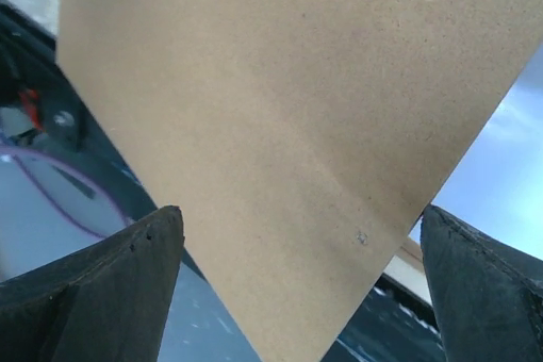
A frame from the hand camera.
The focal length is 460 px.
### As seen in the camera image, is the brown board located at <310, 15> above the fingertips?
yes

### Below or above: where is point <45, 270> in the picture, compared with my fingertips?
below

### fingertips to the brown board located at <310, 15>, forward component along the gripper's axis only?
8.3 cm

